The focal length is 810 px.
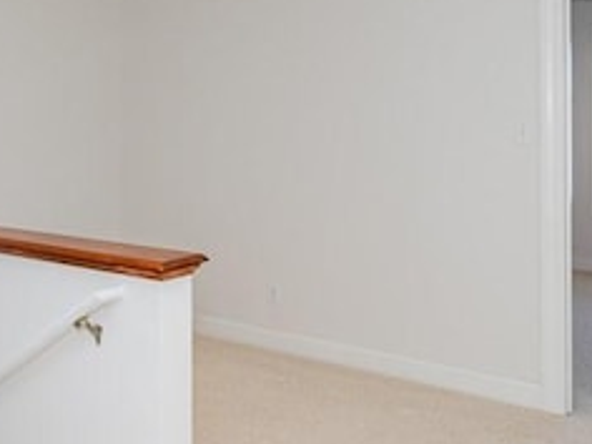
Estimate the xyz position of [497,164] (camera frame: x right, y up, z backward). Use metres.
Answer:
(0.91, 0.28, -3.94)

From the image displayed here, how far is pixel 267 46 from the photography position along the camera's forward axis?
454 centimetres

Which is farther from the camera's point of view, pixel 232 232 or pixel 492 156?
pixel 232 232

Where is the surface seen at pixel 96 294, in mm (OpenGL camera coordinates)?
(-537, -194, -2148)

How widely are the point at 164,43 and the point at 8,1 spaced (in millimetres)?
1020

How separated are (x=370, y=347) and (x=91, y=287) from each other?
2.41 meters

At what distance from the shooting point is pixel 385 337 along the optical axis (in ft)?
14.2

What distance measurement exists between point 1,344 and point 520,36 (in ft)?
8.66

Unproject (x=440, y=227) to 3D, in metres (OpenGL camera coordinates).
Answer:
(0.67, -0.01, -4.12)

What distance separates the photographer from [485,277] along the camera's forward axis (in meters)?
4.03

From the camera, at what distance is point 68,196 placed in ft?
15.9

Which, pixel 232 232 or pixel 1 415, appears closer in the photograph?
pixel 1 415

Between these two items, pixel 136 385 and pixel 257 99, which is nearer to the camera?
pixel 136 385

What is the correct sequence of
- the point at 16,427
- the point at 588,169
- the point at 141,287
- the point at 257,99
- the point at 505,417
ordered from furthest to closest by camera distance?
the point at 588,169, the point at 257,99, the point at 505,417, the point at 16,427, the point at 141,287

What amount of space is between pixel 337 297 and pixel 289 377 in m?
0.52

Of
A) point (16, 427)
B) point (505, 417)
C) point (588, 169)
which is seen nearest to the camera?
point (16, 427)

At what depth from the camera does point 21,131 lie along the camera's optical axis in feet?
14.7

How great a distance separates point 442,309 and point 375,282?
14.5 inches

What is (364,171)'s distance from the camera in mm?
4302

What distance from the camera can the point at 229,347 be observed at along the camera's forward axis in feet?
15.6

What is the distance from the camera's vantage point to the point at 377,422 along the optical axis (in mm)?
3669

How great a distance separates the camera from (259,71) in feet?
15.0

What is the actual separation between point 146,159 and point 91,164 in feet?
1.17
